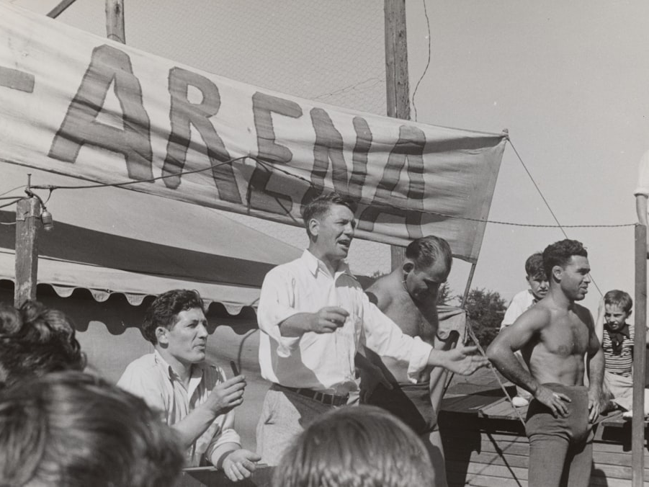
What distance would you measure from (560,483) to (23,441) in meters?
4.46

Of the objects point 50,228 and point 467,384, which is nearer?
point 50,228

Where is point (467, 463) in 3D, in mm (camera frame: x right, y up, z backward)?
(1159, -1779, -6071)

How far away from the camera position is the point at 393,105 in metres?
7.99

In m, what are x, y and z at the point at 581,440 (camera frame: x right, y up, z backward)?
(1.64, -1.26, -4.79)

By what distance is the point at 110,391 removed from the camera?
0.97 m

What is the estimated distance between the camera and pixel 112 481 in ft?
3.00

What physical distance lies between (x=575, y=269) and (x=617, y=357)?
1.60 metres

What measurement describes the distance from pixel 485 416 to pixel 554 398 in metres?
1.32

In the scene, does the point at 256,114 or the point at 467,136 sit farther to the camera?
the point at 467,136

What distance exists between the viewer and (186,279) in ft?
18.9

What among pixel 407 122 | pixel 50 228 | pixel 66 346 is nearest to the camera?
pixel 66 346

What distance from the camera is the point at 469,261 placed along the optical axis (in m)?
7.39

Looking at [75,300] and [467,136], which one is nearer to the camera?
[75,300]

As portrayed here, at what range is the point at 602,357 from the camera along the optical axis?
17.0ft

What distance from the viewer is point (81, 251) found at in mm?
5425

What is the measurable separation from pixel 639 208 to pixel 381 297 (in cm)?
270

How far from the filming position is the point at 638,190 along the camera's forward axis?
20.8ft

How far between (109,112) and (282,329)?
2.30m

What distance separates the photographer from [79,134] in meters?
4.78

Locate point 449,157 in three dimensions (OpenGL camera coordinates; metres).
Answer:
(1.23, 0.85, -7.38)

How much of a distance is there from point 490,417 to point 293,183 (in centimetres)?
241

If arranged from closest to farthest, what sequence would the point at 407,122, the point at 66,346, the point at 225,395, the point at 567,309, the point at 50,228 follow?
the point at 66,346 < the point at 225,395 < the point at 50,228 < the point at 567,309 < the point at 407,122
